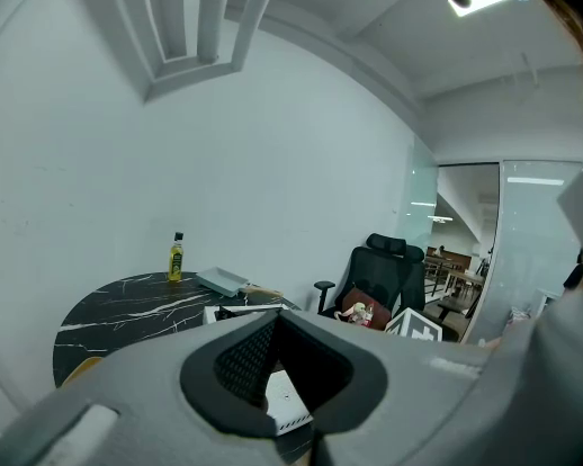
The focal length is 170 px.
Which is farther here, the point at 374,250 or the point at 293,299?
the point at 374,250

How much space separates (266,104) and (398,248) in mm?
1603

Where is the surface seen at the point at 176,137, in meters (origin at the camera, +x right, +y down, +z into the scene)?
(-0.685, -0.571, 0.805)

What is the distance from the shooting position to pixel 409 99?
1.79 m

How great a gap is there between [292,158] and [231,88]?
2.121 feet

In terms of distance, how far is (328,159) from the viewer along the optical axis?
127.5 cm

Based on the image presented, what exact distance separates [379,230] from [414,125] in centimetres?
167.4

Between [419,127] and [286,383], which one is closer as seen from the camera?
[286,383]

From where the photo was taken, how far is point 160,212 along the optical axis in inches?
33.19

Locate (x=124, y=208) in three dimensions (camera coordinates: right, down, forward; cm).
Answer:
(-98.4, -13.7, 73.8)

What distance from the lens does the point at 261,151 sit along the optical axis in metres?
1.04

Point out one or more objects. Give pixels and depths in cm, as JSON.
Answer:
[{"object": "portable stove", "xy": [244, 310], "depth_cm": 46.2}]

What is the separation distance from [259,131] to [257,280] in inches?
40.91

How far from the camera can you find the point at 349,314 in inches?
44.32

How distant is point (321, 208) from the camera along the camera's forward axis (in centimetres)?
131.5

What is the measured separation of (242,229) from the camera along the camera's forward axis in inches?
42.33

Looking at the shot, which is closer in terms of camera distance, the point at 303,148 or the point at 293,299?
the point at 303,148

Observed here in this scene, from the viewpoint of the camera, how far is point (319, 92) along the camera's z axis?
1.16 m
